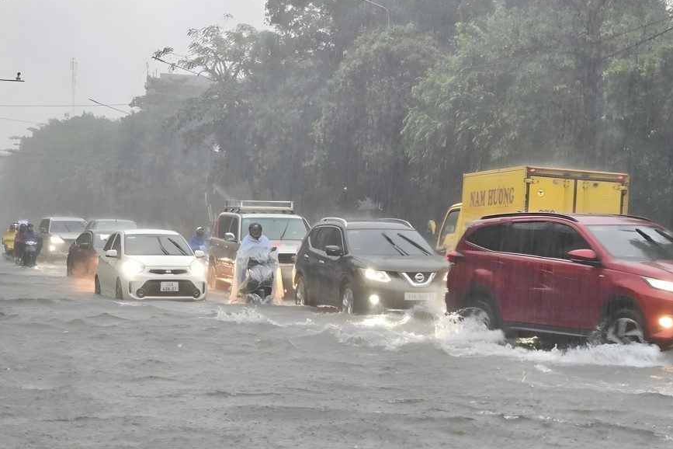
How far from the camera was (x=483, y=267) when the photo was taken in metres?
13.5

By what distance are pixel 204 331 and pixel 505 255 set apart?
4097 mm

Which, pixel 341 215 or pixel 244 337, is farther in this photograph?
pixel 341 215

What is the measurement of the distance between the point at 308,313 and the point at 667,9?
2654 cm

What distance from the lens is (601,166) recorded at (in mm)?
30367

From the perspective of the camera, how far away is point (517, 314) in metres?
12.8

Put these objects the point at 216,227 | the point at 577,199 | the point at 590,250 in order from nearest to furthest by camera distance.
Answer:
1. the point at 590,250
2. the point at 577,199
3. the point at 216,227

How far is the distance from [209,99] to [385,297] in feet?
133

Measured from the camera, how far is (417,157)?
125 ft

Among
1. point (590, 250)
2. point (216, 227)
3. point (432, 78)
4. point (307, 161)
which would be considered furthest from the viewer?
point (307, 161)

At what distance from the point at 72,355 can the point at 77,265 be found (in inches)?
748

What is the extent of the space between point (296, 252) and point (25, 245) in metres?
17.8

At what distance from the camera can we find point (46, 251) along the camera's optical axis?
40219 millimetres

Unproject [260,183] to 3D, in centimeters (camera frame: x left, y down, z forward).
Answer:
(381, -204, 5500)

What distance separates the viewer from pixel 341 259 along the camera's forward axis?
17922 millimetres

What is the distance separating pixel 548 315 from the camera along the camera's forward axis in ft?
40.4

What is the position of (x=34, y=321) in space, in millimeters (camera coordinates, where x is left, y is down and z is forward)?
(4248, 1371, 15491)

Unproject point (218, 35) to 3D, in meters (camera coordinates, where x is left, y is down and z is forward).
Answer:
(6.84, -10.96, 63.68)

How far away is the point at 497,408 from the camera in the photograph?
853 cm

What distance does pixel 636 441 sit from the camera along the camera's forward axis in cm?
732

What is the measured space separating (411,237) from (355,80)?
25.1 meters

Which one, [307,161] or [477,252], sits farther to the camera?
[307,161]

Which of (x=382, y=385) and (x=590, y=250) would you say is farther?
(x=590, y=250)
